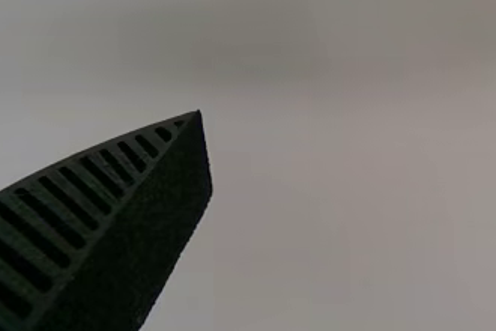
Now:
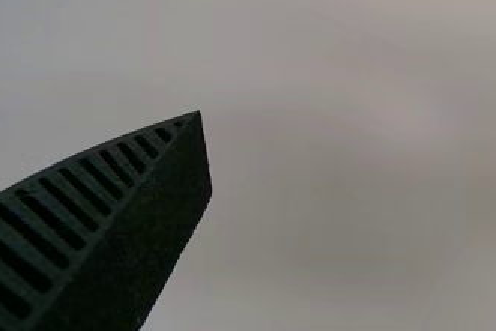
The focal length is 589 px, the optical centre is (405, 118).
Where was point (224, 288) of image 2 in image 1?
[126, 99]
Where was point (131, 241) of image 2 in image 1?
on the gripper
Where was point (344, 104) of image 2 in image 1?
out of view
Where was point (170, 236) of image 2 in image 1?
on the gripper
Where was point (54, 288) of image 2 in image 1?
on the gripper
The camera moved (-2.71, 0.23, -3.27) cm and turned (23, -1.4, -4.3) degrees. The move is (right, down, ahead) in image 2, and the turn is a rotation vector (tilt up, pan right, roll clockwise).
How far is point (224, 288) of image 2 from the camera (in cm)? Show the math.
Same point in image 1: (126, 99)
Lens distortion: small
Without the rotation = (126, 99) rotated by (-23, 1.4, 4.3) degrees = (120, 322)
Disparity in x = 120 - 224 = -104 px
Pixels from centre = 120 - 405 = -285 px
Depth = (focal length * move right - pixels from centre * move ahead) / disparity = (589 * (-2.71) - (-285) * (-3.27)) / (-104) = (-1596.19 - 931.95) / (-104) = -2528.14 / (-104) = 24.3 cm
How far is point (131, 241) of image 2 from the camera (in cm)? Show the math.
Same point in image 1: it moves with the camera, so can't triangulate
Estimated depth ≈ 10.2 cm
